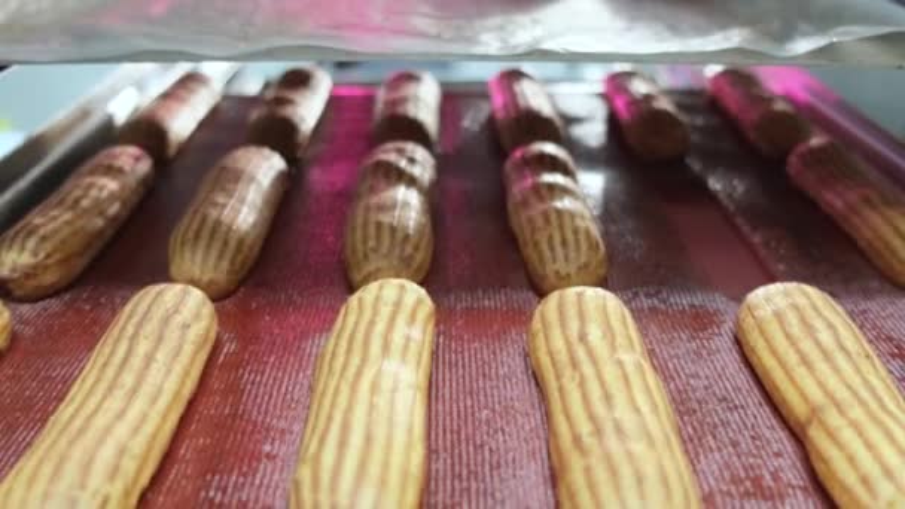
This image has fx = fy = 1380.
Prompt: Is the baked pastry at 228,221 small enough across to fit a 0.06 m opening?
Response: yes

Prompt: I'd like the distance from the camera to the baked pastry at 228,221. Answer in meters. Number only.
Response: 0.577

